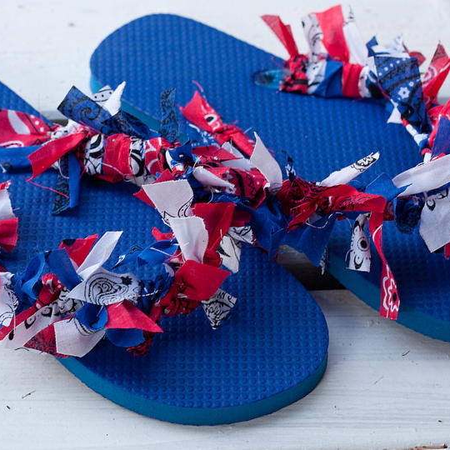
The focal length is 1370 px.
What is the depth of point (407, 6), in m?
0.789
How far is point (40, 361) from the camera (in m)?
0.612
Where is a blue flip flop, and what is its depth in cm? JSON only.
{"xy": [187, 344], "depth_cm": 60.2}
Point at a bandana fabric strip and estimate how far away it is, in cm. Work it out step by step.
Location: (216, 124)
Edges: (187, 103), (252, 152)
Size in the image = √((252 - 187)² + (152 - 103)²) = 81 px
Real size ≈ 4.0 cm
Distance from the camera = focal length × real size / size in the image = 1370 × 4.0 / 81 = 67.7 cm
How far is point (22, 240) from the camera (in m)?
0.637
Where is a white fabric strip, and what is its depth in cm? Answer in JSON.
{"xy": [427, 175], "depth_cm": 61.0}
